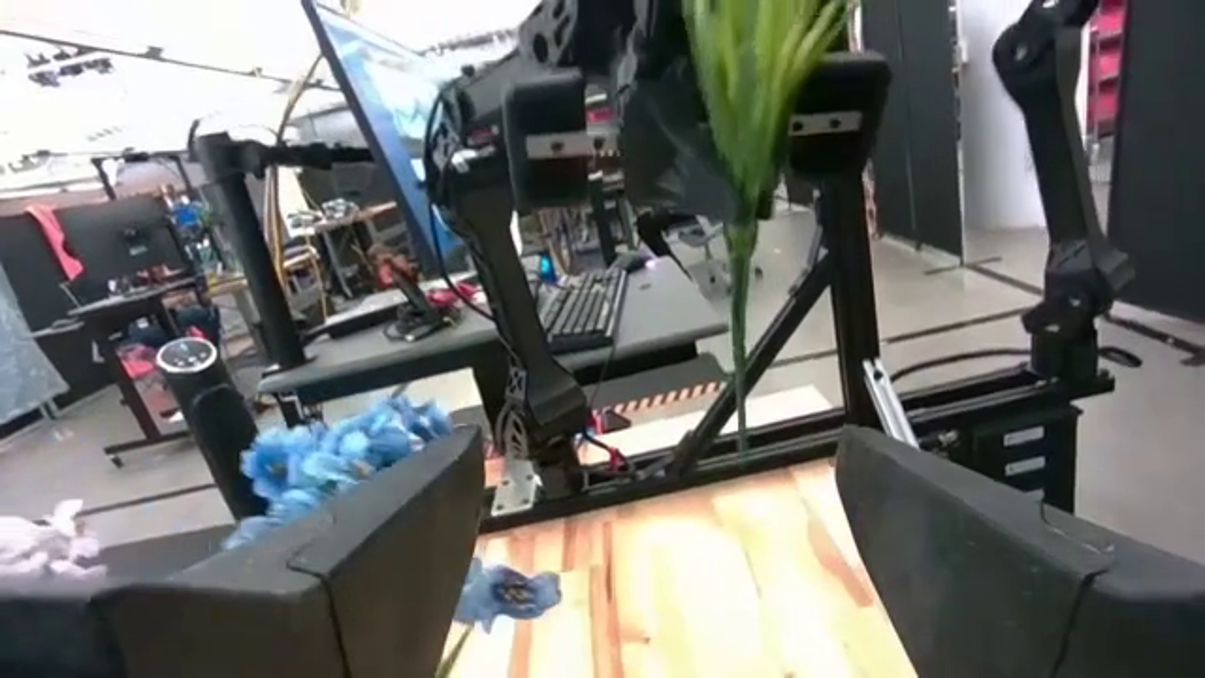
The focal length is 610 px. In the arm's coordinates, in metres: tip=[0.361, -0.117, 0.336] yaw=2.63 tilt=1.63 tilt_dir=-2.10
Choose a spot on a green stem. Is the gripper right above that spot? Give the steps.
Green stem: pixel (740, 208)
Where the gripper would land: below the picture
Gap right in the picture ≈ 0.047 m
Gap up in the picture ≈ 0.142 m
Picture right, in the arm's axes = (cos(yaw), sin(yaw)) = (cos(2.63), sin(2.63)) = (-0.872, 0.490)
Picture up, in the arm's axes = (-sin(yaw), cos(yaw)) = (-0.490, -0.872)
Move = gap right × picture right + gap up × picture up = 0.047 × (-0.872, 0.490) + 0.142 × (-0.490, -0.872) = (-0.111, -0.101) m
Goal = tip + move = (0.361, -0.117) + (-0.111, -0.101) = (0.250, -0.218) m
Length of the move = √((-0.111)² + (-0.101)²) = 0.150 m
Lined up (within 0.02 m)? 0.150 ≥ 0.02, so no
